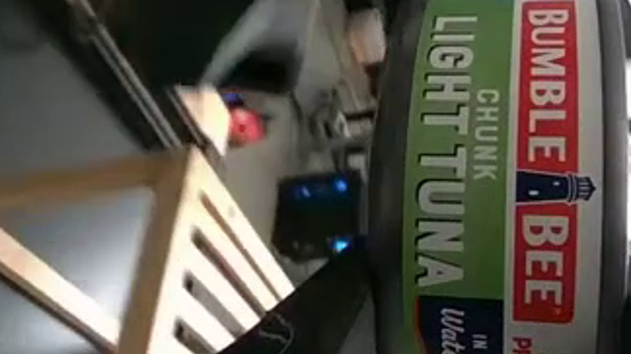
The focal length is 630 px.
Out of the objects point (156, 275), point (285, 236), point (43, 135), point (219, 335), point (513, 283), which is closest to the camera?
point (513, 283)

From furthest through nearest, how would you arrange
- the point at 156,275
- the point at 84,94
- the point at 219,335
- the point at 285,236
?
the point at 285,236
the point at 84,94
the point at 219,335
the point at 156,275

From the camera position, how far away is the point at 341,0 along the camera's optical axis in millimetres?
5247

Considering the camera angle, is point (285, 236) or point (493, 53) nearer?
point (493, 53)

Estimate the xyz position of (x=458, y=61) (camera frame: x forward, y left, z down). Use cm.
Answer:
(8.7, -2.0, -1.6)

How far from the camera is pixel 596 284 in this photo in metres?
0.08

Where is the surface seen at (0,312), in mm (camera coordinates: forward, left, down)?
(466, 206, 90)

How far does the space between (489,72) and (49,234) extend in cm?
49.4

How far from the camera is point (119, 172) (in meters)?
0.39

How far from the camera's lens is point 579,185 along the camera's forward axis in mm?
78

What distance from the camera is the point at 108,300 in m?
0.58

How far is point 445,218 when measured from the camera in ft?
0.27

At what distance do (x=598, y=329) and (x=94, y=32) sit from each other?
0.58 m

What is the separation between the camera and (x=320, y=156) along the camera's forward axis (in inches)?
175.70

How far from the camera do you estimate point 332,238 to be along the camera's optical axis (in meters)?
3.53

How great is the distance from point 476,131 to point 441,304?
0.02m

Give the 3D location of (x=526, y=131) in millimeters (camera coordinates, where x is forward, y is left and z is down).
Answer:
(81, -28, -6)

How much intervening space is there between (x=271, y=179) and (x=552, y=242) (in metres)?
3.48

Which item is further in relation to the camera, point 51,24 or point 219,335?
point 51,24

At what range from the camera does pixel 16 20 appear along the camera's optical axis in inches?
20.54

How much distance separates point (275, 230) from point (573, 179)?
3.45 meters

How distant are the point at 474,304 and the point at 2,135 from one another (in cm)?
47.5

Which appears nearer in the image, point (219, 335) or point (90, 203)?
point (219, 335)
